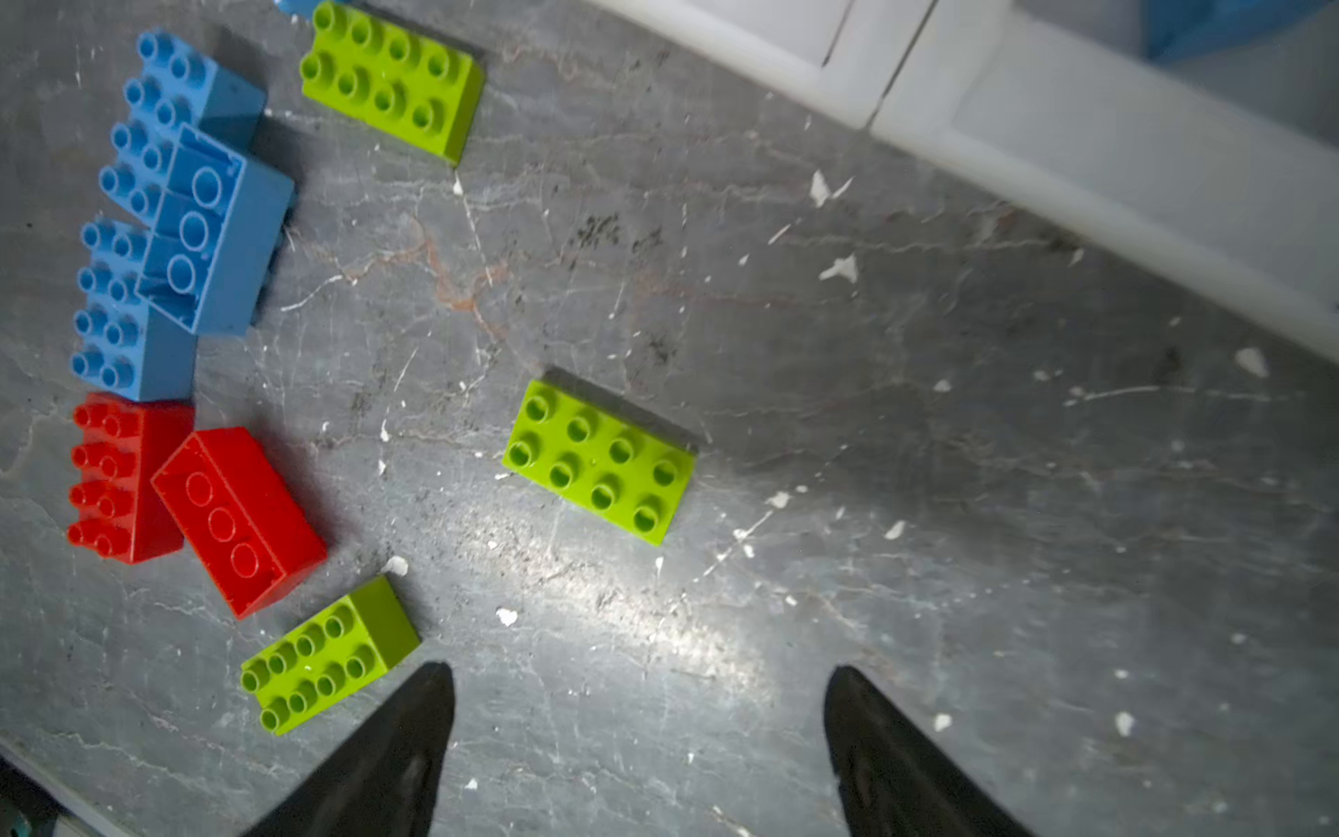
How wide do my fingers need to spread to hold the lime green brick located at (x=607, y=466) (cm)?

Around 3.1 cm.

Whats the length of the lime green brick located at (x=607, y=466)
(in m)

Around 0.063 m.

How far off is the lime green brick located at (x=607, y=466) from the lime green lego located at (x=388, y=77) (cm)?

Around 15.0 cm.

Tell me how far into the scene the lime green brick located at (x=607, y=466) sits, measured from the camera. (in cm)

Around 16.0 cm.

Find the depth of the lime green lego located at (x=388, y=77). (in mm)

Around 165 mm.

